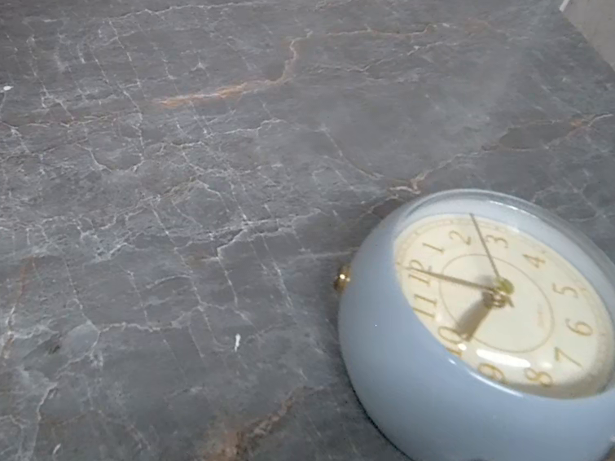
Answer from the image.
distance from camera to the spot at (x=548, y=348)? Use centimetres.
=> The camera is 17.8 cm from the spot at (x=548, y=348).
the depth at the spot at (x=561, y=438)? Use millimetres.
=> 171 mm, roughly.
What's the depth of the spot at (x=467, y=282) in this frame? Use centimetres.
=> Its depth is about 18.7 cm.
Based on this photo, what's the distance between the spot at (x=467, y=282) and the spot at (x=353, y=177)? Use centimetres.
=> roughly 10.2 cm
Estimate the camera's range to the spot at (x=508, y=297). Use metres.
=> The spot at (x=508, y=297) sits about 0.186 m away.
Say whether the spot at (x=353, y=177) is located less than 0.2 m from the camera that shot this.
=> No.
